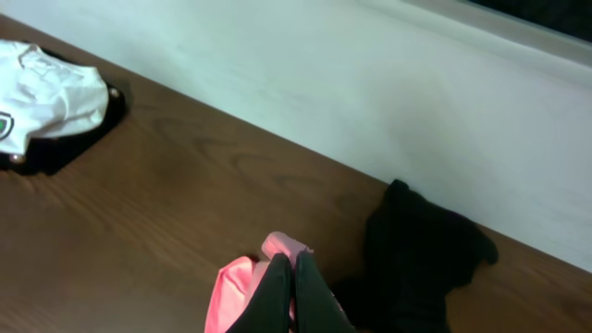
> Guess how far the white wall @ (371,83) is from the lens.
493 mm.
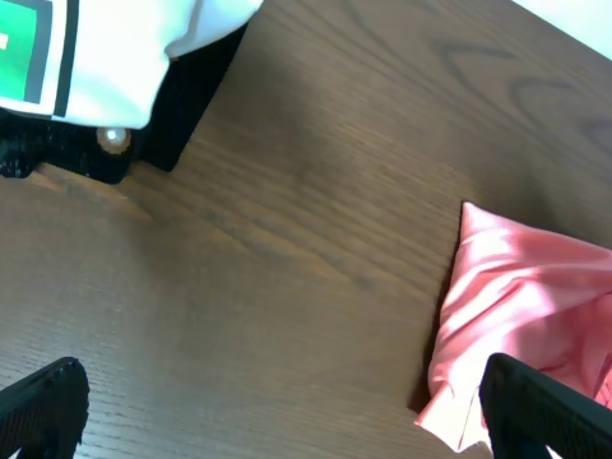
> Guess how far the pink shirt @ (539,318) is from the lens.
390 mm.
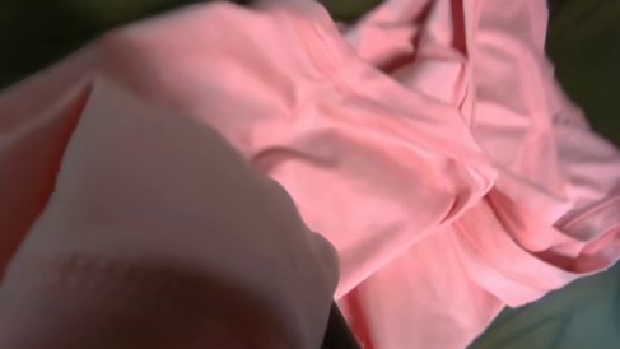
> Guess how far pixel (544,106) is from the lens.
292 mm.
